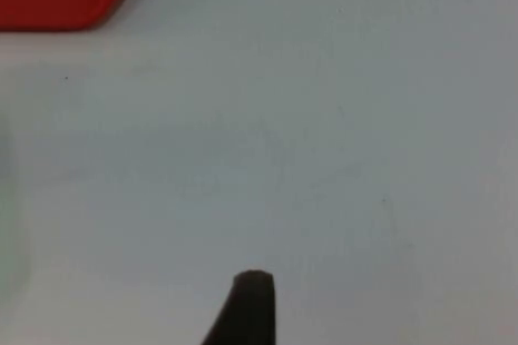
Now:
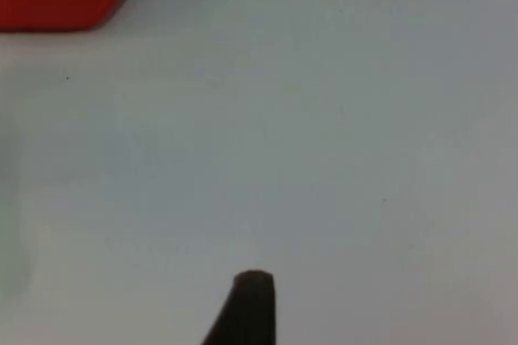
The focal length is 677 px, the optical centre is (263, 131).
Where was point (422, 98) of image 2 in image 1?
[423, 98]
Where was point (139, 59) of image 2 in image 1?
[139, 59]
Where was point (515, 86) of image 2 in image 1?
[515, 86]
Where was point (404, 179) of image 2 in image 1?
[405, 179]
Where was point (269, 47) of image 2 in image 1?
[268, 46]
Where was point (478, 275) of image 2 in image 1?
[479, 275]
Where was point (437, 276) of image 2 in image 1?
[437, 276]
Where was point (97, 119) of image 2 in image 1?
[96, 119]
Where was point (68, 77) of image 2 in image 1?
[67, 77]
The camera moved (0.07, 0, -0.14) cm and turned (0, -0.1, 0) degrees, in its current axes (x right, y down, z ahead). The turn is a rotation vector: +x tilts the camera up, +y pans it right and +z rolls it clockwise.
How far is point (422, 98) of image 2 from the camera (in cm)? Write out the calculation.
Same point in image 1: (423, 98)
Lens distortion: small
Without the rotation = (423, 98) rotated by (0, 0.1, 0) degrees = (424, 98)
Parallax in x = 424 - 422 = 2 px, too small to triangulate
Depth ≈ 51.5 cm
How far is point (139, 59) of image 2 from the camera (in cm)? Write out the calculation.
Same point in image 1: (139, 59)
Lens distortion: small
Without the rotation = (139, 59) rotated by (0, 0.1, 0) degrees = (140, 59)
Parallax in x = 140 - 139 = 1 px, too small to triangulate
Depth ≈ 56.2 cm
